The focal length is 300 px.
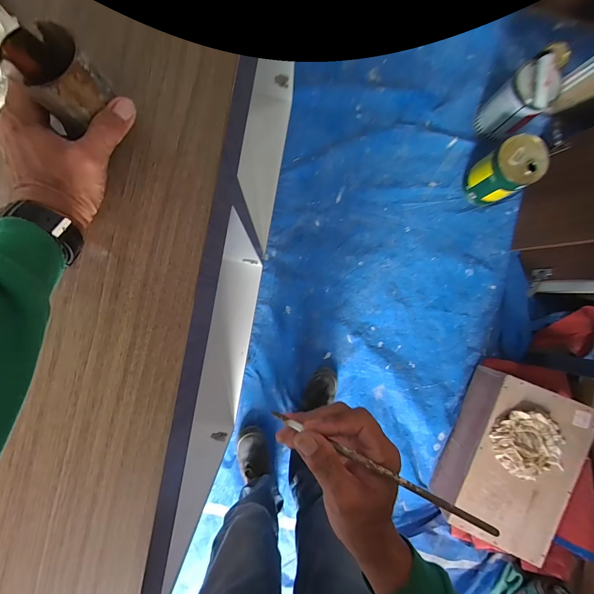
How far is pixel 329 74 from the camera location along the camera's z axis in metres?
1.081

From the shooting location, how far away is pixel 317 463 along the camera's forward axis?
23.5 centimetres

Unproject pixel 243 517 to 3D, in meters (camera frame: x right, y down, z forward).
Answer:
(-0.113, 0.467, 0.627)

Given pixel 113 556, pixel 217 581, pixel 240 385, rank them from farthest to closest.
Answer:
pixel 240 385, pixel 217 581, pixel 113 556

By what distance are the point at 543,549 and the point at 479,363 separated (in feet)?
1.780

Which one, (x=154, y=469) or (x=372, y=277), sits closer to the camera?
(x=154, y=469)

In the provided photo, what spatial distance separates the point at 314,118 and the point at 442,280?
0.758 m

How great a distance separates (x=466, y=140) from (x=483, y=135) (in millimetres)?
59

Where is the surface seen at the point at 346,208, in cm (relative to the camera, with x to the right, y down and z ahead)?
(18.5, -32.9, 110.2)

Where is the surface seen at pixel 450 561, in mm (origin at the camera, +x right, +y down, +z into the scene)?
(538, 928, 1036)

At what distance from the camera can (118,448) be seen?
12.02 inches

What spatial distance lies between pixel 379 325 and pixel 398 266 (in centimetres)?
23.1

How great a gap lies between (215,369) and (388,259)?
2.432ft

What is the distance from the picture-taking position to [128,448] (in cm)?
30.7

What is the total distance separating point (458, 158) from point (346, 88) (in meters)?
0.490

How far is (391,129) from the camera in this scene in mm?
1105

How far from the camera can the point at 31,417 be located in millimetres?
301

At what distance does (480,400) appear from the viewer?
0.957 meters

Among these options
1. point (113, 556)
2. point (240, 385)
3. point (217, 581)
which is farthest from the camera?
point (240, 385)

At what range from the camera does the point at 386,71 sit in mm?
1111

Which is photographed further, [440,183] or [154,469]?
[440,183]

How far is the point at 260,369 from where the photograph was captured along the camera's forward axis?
1072 mm
